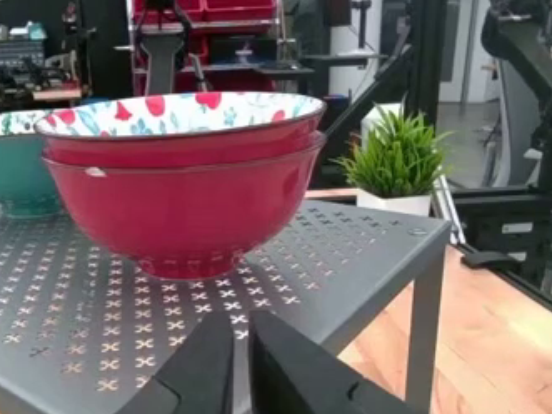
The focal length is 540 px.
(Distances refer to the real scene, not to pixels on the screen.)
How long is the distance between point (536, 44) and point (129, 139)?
872mm

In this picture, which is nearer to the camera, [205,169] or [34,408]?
[34,408]

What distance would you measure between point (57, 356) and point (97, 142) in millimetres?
71

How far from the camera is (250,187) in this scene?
187 millimetres

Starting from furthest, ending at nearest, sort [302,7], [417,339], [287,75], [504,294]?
[302,7] > [287,75] > [504,294] > [417,339]

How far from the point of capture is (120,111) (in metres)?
0.263

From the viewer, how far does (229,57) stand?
4354 mm

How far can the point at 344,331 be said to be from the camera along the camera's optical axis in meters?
0.191

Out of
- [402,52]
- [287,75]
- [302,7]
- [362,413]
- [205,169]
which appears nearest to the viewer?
[362,413]

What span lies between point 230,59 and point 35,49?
164.6 centimetres

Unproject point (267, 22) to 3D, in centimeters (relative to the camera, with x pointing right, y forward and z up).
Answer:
(-8.6, 433.6, 142.7)

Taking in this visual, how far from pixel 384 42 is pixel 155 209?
4078 millimetres

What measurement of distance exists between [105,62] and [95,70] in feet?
0.357

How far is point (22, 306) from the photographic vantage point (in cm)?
19.6

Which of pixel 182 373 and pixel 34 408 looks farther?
pixel 34 408

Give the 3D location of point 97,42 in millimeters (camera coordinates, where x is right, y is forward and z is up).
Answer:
(-1480, 4383, 1360)

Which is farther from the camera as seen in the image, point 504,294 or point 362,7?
point 362,7

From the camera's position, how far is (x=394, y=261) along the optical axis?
245mm

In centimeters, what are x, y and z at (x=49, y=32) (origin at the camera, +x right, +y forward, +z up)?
(-192.6, 443.9, 148.5)

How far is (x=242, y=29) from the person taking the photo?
432.7 cm

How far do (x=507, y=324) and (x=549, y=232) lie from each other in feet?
1.375

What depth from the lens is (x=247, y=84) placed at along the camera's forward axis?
4.149 m

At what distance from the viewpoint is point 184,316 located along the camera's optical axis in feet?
0.621
